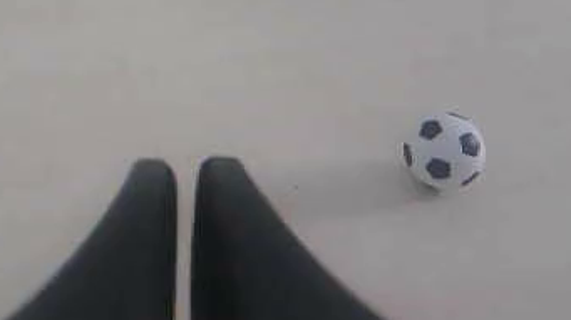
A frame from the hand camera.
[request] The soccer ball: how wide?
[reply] Measured across, the soccer ball comes to 1.4 inches.
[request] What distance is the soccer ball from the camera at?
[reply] From the viewpoint of this photo, the soccer ball is 14.3 inches away.
